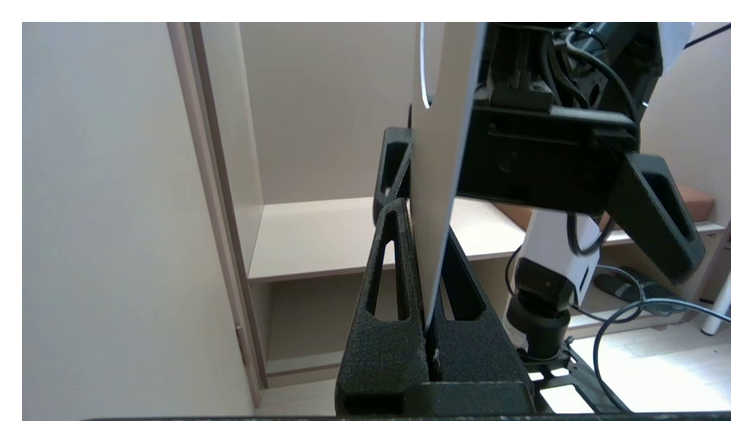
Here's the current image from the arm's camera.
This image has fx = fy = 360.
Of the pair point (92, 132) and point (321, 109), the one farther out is point (321, 109).
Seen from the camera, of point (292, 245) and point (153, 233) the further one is point (292, 245).
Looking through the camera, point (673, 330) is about 132 cm away.
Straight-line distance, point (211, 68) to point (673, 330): 170 cm.
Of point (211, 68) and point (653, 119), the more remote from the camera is point (653, 119).
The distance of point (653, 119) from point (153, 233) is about 168 cm.
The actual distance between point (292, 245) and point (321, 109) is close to 49 cm.
